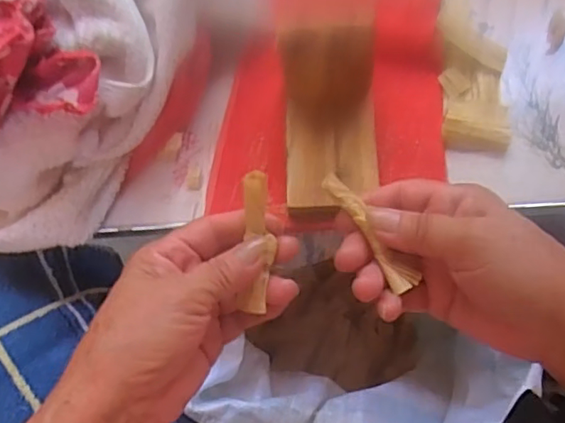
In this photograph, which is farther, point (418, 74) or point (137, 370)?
point (418, 74)

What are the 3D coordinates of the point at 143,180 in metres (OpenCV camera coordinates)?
(-0.096, -0.022, 0.399)

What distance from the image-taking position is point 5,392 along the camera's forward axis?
36.7 cm

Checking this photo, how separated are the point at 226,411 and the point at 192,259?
0.487 feet

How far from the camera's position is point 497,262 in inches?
9.75

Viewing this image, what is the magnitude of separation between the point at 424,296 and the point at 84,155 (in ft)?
0.755

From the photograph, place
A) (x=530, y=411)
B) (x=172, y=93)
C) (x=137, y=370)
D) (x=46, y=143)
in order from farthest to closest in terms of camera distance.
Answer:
(x=172, y=93) → (x=46, y=143) → (x=530, y=411) → (x=137, y=370)

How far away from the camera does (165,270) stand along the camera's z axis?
298 millimetres

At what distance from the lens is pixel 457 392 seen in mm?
487

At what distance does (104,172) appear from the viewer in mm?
379

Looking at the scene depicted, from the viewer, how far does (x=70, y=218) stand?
0.371 metres

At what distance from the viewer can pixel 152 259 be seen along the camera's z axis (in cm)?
30.0

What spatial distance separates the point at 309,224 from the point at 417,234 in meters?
0.109

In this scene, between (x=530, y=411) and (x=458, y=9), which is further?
(x=458, y=9)

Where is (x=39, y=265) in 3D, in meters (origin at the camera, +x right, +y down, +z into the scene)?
(-0.169, 0.038, 0.405)

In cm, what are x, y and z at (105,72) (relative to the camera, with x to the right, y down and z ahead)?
(-11.8, -9.3, 38.4)

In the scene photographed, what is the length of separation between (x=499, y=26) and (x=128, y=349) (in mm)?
351

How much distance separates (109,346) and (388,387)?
10.59 inches

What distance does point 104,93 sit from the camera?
355mm

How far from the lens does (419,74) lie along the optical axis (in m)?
0.400

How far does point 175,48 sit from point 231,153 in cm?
7.9

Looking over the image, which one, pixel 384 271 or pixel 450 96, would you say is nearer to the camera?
pixel 384 271

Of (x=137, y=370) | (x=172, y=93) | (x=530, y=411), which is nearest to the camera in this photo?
(x=137, y=370)
